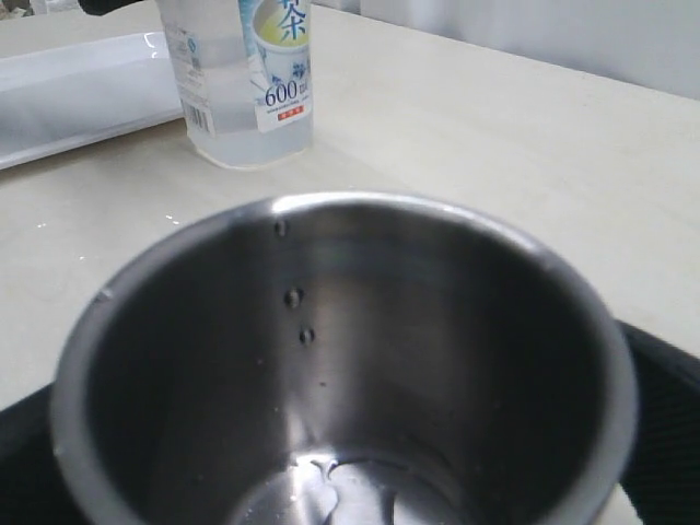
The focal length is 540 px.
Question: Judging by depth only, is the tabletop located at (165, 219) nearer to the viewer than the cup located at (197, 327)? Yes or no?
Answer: no

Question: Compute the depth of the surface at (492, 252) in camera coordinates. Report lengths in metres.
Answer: 0.09

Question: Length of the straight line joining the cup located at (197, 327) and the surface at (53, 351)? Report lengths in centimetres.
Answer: 11

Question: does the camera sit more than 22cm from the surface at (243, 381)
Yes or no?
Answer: no

